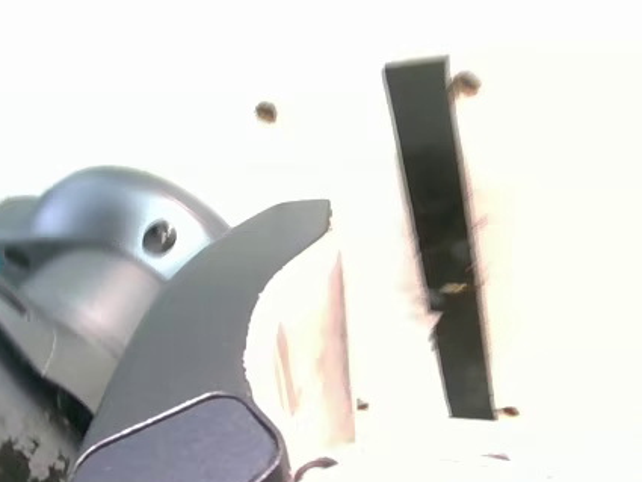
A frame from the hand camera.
Please determine how far apart pixel (443, 339) and pixel (595, 266) are. Give it in cm. Roughly is fine.
6cm.

What's the range from the camera to pixel (388, 281)? Give it in cm. Roughly is fine.
22cm.

Which one is closer up, pixel (573, 47) or pixel (0, 32)?
Pixel (573, 47).

Calculate the distance from pixel (573, 47) to pixel (162, 234). Give it in cm. Roughly is fine.
15cm.

Kindly provide the distance between pixel (0, 32) and pixel (106, 268). Give it in cm. Roughly is fine.
9cm.

Find the distance between pixel (162, 234) and the camera. Give it in cm. Roughly is fine.
22cm.

What's the distance to pixel (106, 268) from the camera position? Give it in cm. Roughly is fine.
21cm.

Pixel (443, 339) or pixel (595, 266), farther from camera?
Pixel (443, 339).

